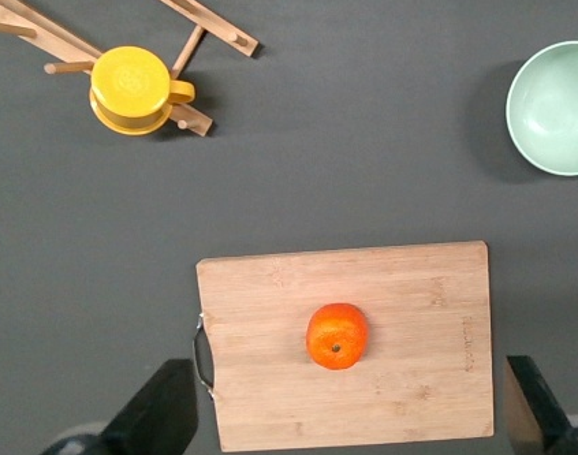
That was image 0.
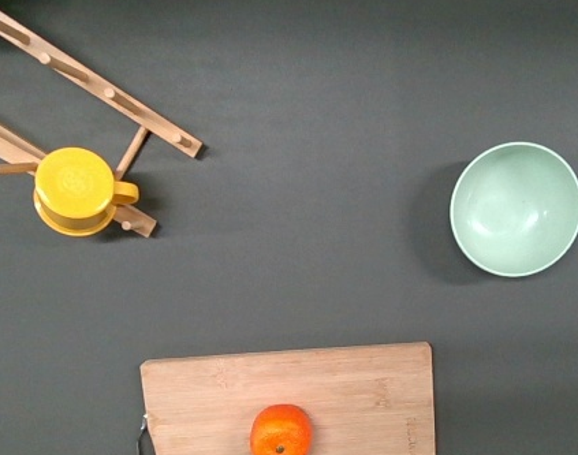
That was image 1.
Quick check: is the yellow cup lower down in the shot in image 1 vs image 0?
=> Yes
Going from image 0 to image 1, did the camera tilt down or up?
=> Up
